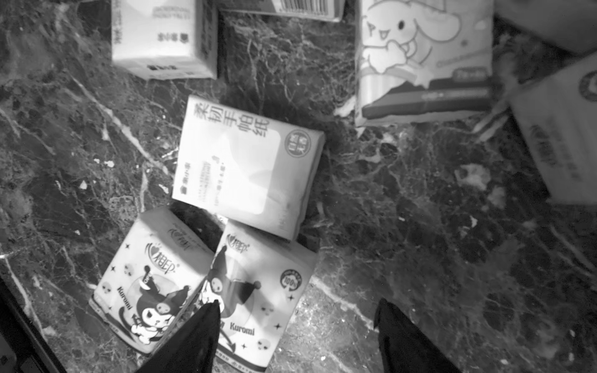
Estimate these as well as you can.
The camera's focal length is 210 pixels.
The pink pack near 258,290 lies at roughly 0.108 m from the camera.
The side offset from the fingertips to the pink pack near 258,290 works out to 0.020 m to the left.
